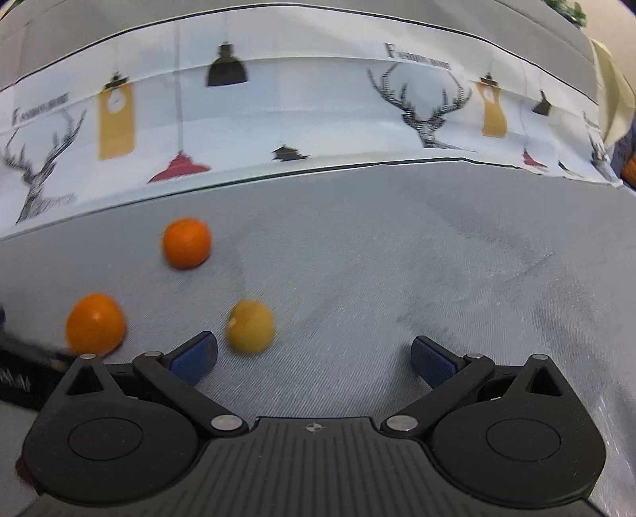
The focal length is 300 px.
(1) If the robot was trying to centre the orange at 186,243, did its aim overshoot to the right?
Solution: yes
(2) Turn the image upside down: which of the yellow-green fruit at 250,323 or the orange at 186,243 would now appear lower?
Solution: the orange
